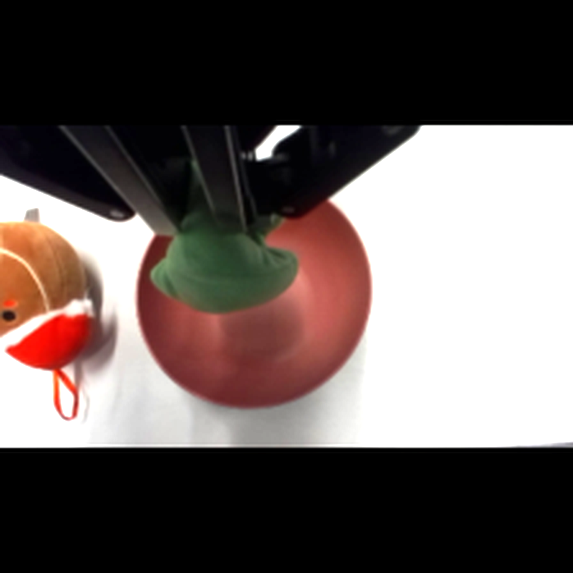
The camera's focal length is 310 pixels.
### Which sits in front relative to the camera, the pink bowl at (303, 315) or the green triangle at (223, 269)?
green triangle

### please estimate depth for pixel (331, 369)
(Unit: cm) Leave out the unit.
22.2

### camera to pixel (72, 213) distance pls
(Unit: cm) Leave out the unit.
32.3

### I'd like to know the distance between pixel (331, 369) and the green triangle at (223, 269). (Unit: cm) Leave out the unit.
12.9

